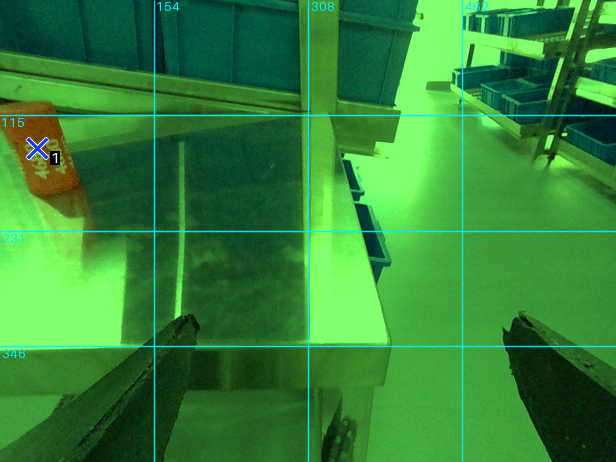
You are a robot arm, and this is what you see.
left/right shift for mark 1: left 0.28 meters
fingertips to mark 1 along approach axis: 0.29 meters
